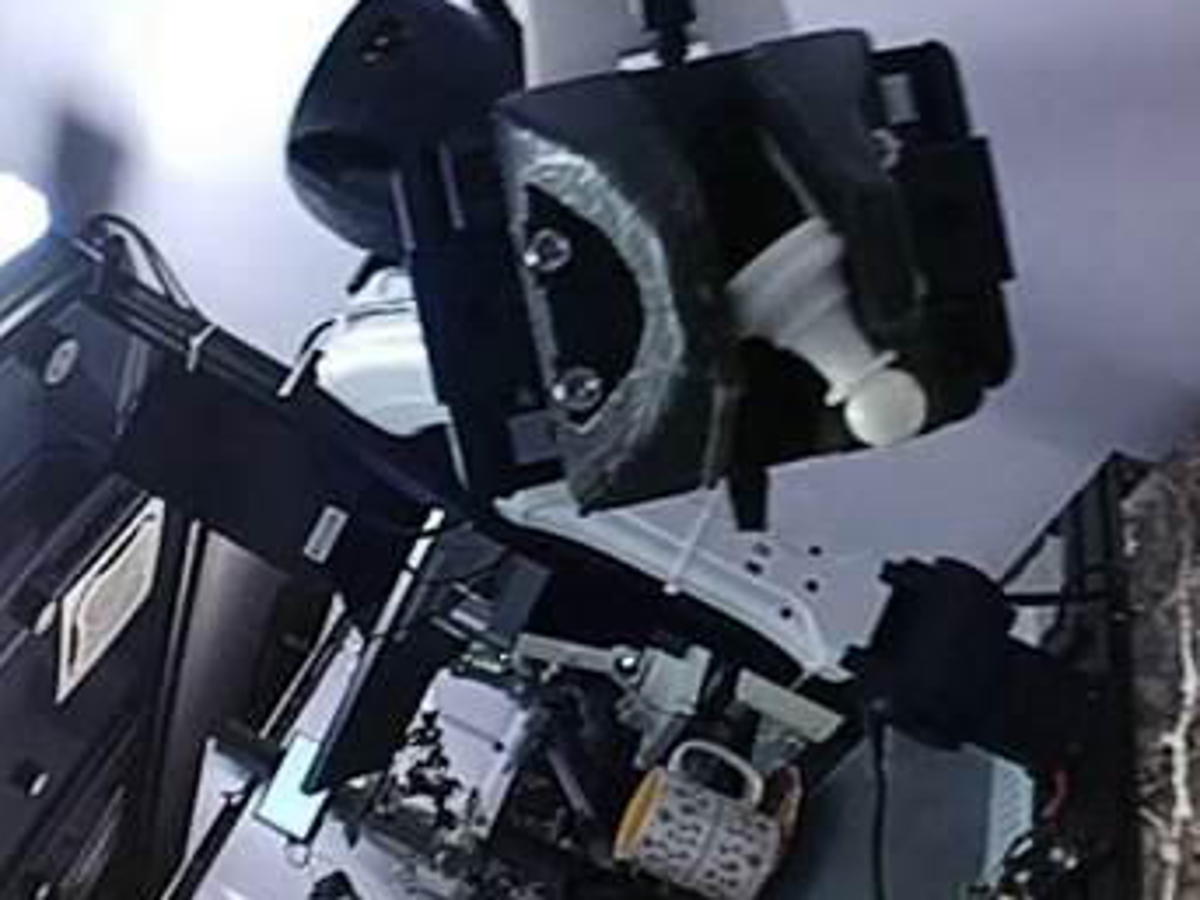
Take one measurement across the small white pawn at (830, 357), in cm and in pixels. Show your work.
True size ≈ 2.4 cm
Endpoints: (769, 246), (879, 445)
Size in pixels = √((879 - 769)² + (445 - 246)²) = 227 px
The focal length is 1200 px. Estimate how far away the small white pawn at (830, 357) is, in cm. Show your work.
Distance = focal length · true size / size in pixels = 1200 · 2.4 / 227 = 12.7 cm
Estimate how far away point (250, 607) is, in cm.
427.9
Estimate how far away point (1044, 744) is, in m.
0.60
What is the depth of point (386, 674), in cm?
104.8
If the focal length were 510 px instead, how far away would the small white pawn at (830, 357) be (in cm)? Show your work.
Distance = focal length · true size / size in pixels = 510 · 2.4 / 227 = 5.4 cm
